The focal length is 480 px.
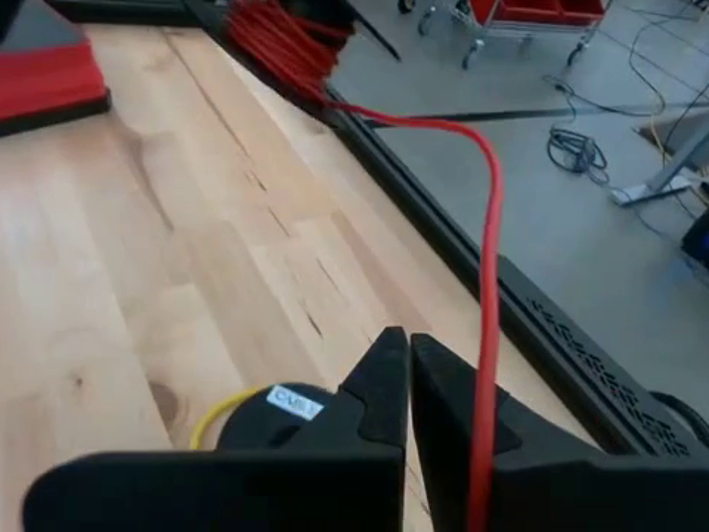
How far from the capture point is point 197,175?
0.365 metres

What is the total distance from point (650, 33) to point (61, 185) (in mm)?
5517

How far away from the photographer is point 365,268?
1.137 feet

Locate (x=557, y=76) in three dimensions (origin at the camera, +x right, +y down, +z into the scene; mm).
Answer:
(1339, -1251, 3113)

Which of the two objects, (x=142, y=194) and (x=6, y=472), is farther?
(x=142, y=194)

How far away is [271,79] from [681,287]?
6.918 feet

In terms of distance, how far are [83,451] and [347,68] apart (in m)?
2.351

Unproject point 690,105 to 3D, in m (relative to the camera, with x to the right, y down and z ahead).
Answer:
(2.407, -1.149, 3.350)

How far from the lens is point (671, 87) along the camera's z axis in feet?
11.600

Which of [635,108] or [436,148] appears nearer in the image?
[436,148]

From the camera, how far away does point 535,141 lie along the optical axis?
7.733 ft

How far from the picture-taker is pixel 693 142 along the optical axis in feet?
7.050

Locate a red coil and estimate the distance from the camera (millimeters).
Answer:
(284, 34), 150 millimeters

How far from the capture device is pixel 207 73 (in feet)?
1.541

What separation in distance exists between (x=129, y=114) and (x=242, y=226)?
151 mm

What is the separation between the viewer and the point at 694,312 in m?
1.722

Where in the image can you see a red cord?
(483,442)

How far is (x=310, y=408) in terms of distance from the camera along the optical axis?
22.3 cm

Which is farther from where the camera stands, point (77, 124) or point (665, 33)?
point (665, 33)
